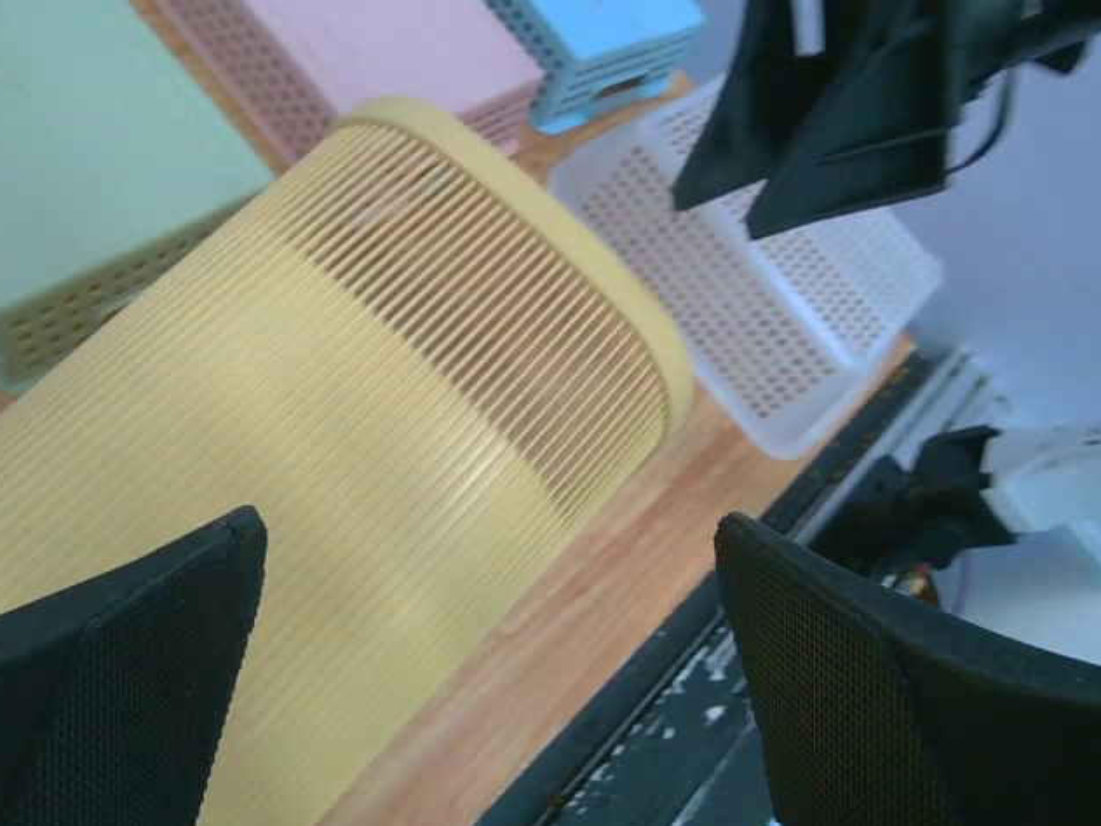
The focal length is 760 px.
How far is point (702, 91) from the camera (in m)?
0.67
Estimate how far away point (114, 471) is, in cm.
25.9
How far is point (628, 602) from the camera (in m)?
0.56
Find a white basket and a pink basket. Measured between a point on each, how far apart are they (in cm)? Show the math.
White basket: pixel (793, 305), depth ≈ 60.0 cm
Pink basket: pixel (305, 56), depth ≈ 53.2 cm
Offset in the image plane ≈ 40.9 cm
Depth offset = 60.0 − 53.2 = 6.8 cm
Distance = √(offset in the image plane² + depth offset²) = √(40.9² + 6.8²) = 41.5 cm
